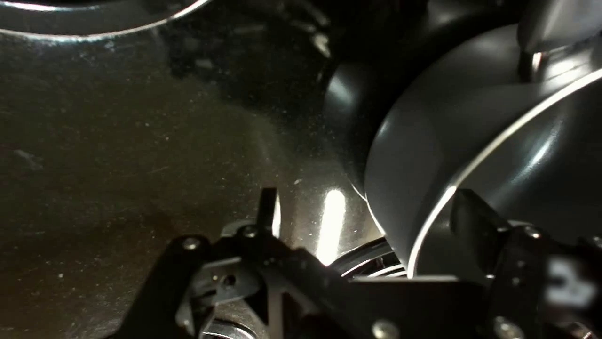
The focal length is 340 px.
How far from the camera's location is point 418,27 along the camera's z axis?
7.84 inches

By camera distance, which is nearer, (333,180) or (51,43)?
(51,43)

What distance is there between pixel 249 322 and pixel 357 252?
125 mm

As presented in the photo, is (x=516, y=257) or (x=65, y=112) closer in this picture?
(x=516, y=257)

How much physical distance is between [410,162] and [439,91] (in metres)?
0.04

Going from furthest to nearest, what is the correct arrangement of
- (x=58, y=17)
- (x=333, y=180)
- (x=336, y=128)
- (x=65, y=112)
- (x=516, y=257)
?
(x=333, y=180)
(x=336, y=128)
(x=65, y=112)
(x=58, y=17)
(x=516, y=257)

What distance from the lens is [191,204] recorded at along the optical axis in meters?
0.23

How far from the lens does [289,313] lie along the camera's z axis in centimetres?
10.0

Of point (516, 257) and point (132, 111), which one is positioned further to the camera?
point (132, 111)

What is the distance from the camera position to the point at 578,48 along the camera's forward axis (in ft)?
0.46

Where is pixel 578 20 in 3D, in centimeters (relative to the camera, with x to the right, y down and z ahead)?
(10.3, -5.6, 12.9)

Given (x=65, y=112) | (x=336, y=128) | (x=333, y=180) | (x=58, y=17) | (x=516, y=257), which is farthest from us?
(x=333, y=180)

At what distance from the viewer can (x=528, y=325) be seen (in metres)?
0.07

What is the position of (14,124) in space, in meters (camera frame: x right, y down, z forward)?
(-0.140, -0.022, 0.167)

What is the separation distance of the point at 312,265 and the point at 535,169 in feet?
0.85

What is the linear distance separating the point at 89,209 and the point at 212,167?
0.08 metres

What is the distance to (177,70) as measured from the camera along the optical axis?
0.573 feet

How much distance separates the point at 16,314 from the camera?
9.40 inches

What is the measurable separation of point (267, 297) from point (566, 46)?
0.487 feet

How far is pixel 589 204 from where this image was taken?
255mm

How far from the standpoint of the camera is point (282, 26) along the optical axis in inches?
6.97

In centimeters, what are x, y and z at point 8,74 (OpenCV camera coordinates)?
(-13.2, -4.3, 15.5)

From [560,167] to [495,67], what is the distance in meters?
0.15
